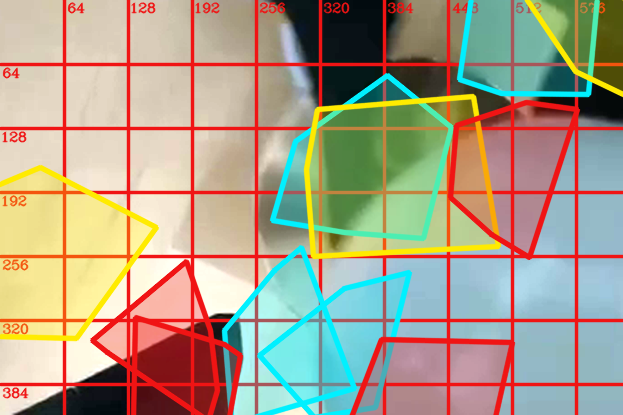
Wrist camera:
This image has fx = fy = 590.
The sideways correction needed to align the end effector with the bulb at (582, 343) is 1.0 centimeters right.
